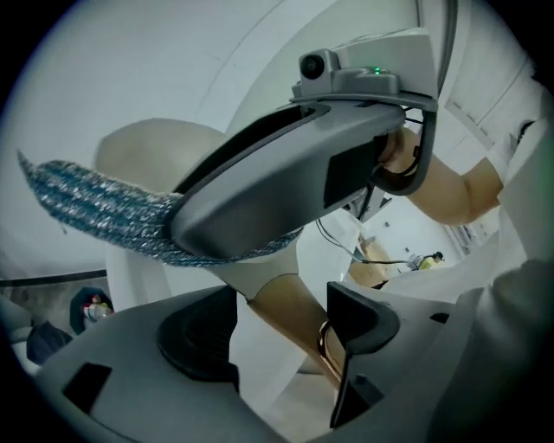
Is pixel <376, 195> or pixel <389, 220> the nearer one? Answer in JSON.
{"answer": "pixel <376, 195>"}

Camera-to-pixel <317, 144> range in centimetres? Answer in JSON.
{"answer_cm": 4.5}

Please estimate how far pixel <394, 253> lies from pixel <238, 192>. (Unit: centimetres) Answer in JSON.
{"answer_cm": 430.7}

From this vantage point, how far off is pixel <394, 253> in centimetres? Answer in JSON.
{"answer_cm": 283.5}

